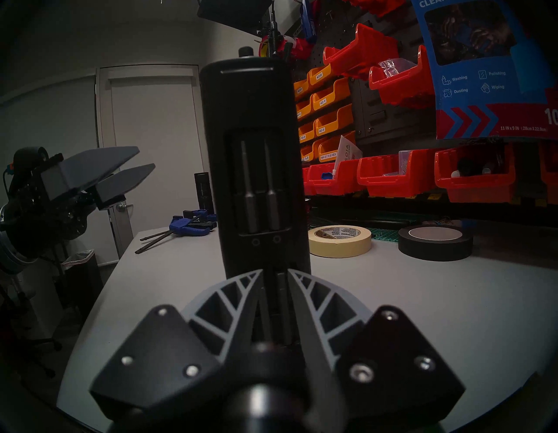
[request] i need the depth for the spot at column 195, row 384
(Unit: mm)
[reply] 46
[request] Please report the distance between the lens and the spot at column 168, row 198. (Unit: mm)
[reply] 2187
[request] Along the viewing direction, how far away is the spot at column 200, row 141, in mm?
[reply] 2298
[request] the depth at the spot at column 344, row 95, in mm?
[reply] 550
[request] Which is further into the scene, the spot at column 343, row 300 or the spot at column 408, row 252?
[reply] spot at column 408, row 252
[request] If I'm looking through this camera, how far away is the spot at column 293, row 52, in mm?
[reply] 643
